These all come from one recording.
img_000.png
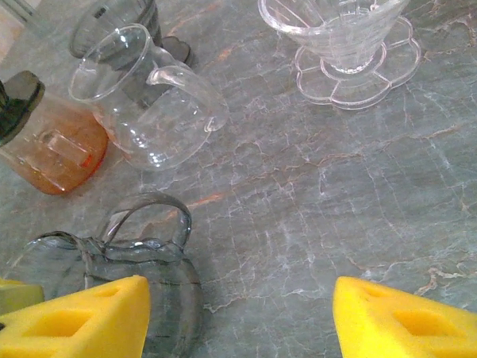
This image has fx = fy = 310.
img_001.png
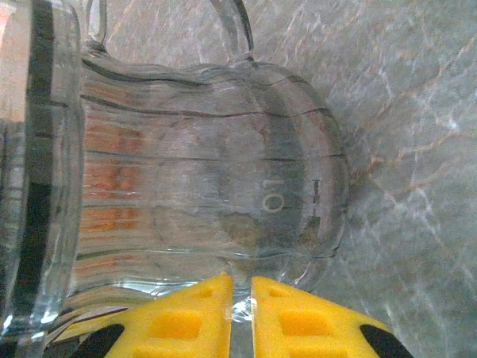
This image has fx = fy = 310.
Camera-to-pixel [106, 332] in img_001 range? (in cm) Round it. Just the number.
6

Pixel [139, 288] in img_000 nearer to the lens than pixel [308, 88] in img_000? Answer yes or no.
yes

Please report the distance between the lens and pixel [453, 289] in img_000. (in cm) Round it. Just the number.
16

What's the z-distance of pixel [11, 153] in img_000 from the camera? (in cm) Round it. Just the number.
28

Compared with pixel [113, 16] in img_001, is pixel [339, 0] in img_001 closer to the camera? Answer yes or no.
yes

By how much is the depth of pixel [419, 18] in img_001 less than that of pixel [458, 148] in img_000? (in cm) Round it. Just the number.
9

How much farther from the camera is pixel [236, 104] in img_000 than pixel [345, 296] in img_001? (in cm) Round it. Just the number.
18

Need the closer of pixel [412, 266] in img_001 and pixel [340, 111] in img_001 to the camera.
pixel [412, 266] in img_001

